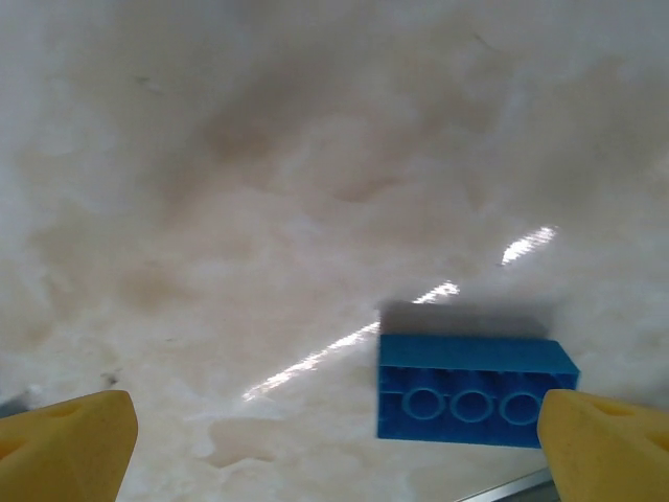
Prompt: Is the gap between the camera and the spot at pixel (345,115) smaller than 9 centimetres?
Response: No

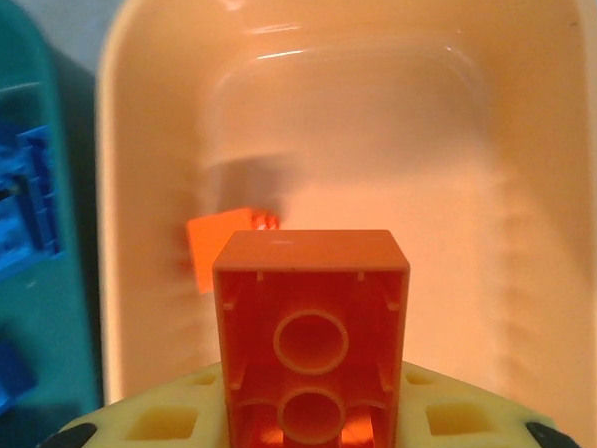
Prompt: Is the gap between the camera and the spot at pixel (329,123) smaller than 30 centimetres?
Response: Yes

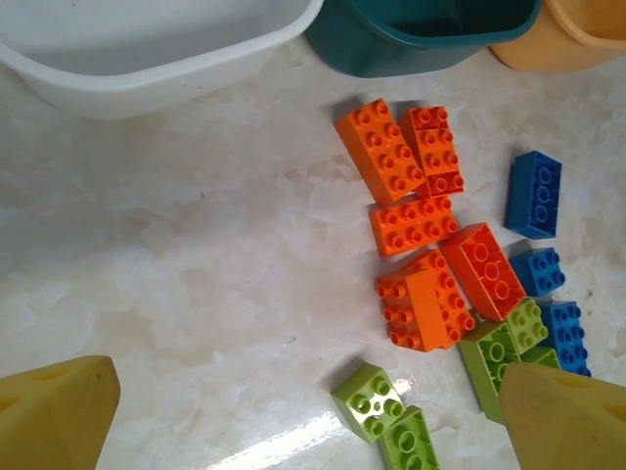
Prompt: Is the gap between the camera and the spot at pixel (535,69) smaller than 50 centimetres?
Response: Yes

